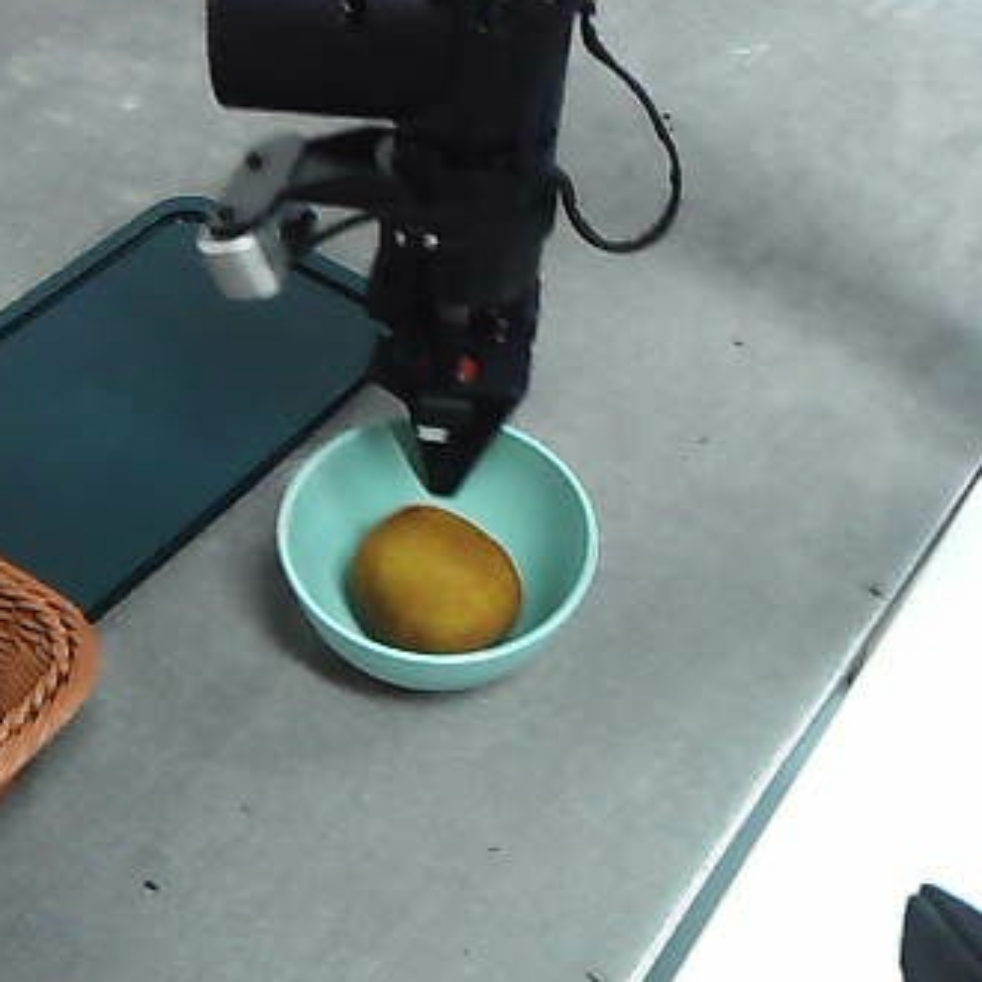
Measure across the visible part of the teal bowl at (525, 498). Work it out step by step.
Actual span ≈ 11.9 cm
Opposite edges: (281, 554), (596, 554)
Span in the image = 596 - 281 = 315 px
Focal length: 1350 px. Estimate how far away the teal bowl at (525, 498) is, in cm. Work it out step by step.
Depth = focal length * actual span / span in the image = 1350 * 11.9 / 315 = 51.0 cm
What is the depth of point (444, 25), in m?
0.39
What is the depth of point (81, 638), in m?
0.46
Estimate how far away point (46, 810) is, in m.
0.49
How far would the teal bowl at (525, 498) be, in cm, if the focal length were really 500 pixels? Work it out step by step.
Depth = focal length * actual span / span in the image = 500 * 11.9 / 315 = 18.9 cm
